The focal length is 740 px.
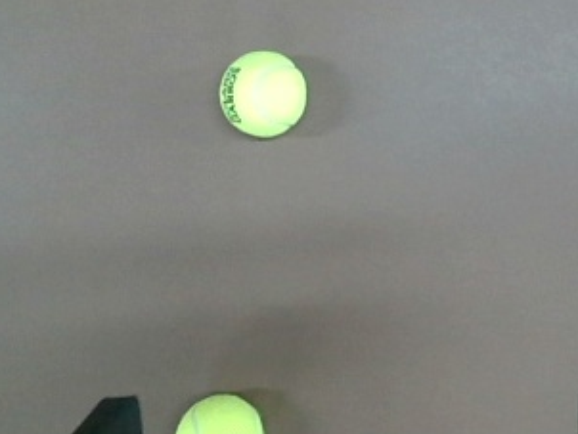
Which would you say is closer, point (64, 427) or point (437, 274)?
point (437, 274)

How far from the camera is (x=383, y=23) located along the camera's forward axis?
1.954ft

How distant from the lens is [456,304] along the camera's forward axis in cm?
61.3

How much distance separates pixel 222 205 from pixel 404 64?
19.1 centimetres

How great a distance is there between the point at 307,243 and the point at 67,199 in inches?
7.97

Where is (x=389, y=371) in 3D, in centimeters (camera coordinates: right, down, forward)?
(8.5, 12.9, 62.9)

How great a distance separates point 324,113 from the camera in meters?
0.61

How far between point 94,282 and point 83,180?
8.5cm

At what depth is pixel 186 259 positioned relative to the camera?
2.113 ft

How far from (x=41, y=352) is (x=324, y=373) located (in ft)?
0.78

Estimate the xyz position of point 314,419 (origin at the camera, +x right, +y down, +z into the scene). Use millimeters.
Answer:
(24, 168, 643)

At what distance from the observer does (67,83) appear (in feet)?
2.11

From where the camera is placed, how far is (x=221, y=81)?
0.62 meters

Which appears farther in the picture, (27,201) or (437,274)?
(27,201)

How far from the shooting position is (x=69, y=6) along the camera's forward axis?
2.083 feet

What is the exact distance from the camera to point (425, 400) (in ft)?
2.06

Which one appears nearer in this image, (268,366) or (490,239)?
(490,239)

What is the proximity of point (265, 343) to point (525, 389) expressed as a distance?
22.0 cm

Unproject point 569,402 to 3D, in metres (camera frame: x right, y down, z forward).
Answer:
(0.234, 0.156, 0.608)

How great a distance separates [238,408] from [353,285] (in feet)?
0.43

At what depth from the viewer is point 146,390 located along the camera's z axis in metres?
0.66
